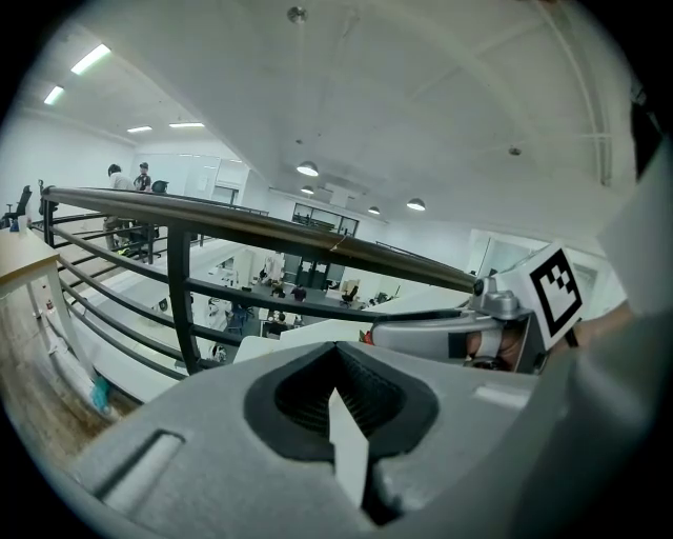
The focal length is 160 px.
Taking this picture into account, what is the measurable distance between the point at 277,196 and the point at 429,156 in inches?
250.03

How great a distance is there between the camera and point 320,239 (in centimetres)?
39.8

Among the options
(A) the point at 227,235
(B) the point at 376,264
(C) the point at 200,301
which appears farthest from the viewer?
(C) the point at 200,301

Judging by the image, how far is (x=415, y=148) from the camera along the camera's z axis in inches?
119.65

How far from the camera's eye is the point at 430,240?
5.41 meters

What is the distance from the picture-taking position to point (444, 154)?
109.93 inches

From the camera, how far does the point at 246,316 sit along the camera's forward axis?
4.89 metres

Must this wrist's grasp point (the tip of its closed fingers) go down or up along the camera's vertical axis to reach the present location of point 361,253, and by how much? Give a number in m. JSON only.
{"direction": "up", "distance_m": 0.091}

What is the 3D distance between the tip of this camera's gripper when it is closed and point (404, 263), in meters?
0.41

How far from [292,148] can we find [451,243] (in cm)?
591.9

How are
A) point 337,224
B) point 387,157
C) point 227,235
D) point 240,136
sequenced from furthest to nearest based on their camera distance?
point 337,224, point 387,157, point 240,136, point 227,235

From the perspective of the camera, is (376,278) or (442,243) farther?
(376,278)

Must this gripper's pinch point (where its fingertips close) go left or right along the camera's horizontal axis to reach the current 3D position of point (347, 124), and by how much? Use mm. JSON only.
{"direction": "right", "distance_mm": 263}

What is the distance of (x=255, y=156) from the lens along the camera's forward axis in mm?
3431

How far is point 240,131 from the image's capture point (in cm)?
228.8

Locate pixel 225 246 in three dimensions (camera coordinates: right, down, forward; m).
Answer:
(-2.656, -0.486, 3.385)

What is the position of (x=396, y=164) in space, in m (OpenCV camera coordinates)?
(1.726, -2.878, 3.863)

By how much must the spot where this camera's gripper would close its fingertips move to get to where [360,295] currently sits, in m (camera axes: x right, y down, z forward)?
(1.328, 1.489, 8.384)

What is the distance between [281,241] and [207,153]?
6.12 m

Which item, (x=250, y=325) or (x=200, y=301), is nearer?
(x=200, y=301)

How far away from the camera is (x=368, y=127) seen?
2846 mm

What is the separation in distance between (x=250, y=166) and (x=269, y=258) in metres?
4.53

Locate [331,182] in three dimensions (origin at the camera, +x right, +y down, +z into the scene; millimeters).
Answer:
(-156, -3483, 6112)

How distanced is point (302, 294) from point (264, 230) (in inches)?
211.66

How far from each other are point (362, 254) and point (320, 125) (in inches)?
168.35

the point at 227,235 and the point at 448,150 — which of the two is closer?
the point at 227,235

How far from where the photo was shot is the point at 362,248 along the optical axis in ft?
1.40
